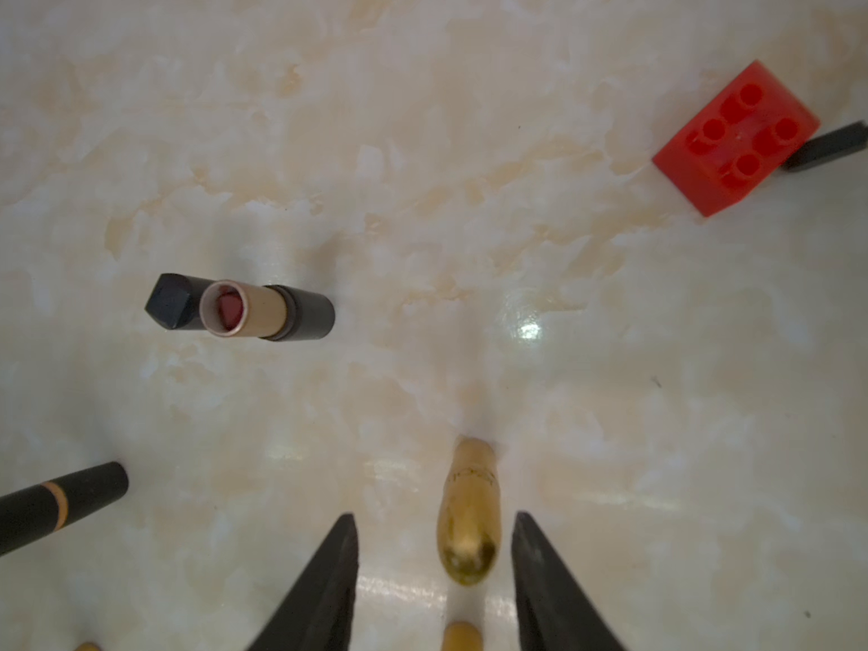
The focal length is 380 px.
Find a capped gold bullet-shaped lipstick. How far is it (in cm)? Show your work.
Pixel: (469, 515)
Endpoints: (439, 511), (501, 511)
Apparent size = 501 - 439 = 62 px
Real size ~ 1.8 cm
Distance from the camera = focal length * real size / apparent size = 380 * 1.8 / 62 = 11.0 cm
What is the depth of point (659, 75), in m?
0.159
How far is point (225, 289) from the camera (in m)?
0.120
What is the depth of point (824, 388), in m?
0.147
